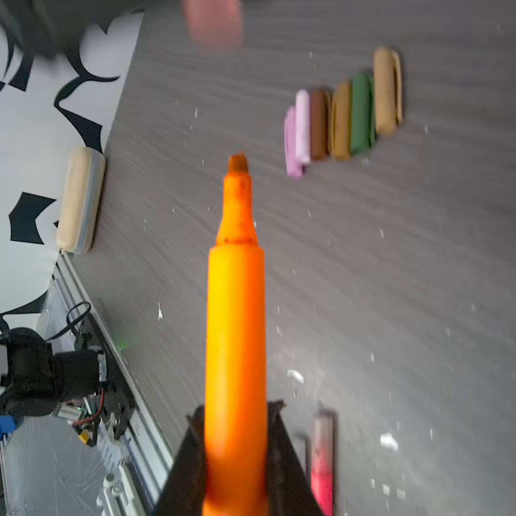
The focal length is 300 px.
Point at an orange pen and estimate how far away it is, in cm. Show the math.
Pixel: (235, 403)
Edge pixels: (207, 334), (265, 334)
Apparent span = 265 - 207 = 58 px
Physical span ≈ 1.4 cm
Depth = focal length · physical span / apparent span = 300 · 1.4 / 58 = 7.2 cm
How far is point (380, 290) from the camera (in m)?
0.217
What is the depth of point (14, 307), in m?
0.669
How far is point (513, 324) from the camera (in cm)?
16.8
